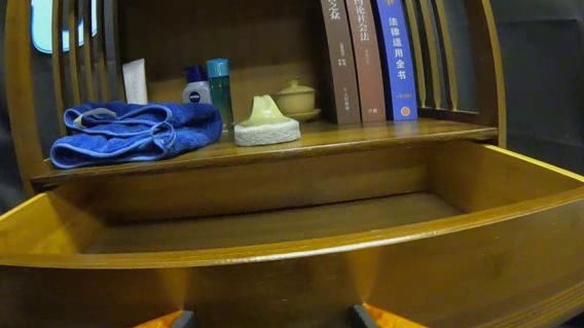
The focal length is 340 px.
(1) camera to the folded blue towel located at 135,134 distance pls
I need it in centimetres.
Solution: 34
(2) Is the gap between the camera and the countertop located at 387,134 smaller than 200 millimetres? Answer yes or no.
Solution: No
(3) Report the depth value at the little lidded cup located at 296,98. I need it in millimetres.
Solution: 548
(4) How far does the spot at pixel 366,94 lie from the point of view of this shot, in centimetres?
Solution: 49
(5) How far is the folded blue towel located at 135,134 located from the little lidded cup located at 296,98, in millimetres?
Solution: 288
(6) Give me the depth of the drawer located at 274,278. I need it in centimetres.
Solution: 13
